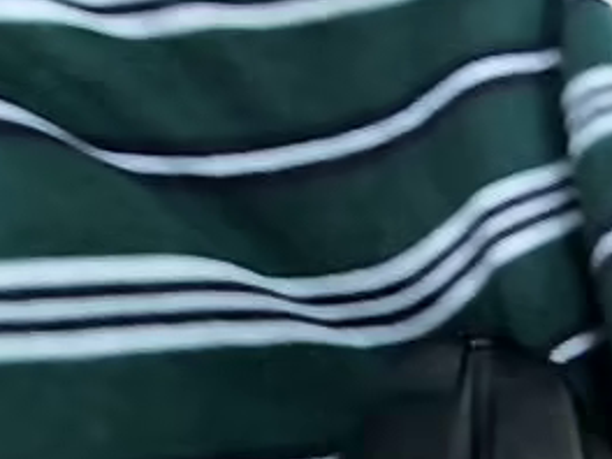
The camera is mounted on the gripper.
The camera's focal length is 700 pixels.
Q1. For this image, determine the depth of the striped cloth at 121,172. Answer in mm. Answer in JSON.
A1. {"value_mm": 100}

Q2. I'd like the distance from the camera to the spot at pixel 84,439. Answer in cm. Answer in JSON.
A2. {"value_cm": 9.1}

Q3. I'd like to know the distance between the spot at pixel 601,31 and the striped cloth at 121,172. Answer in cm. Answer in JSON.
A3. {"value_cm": 7.2}

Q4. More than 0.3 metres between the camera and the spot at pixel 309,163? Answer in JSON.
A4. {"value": false}

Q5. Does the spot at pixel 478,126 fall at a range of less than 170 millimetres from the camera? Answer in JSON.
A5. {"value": true}

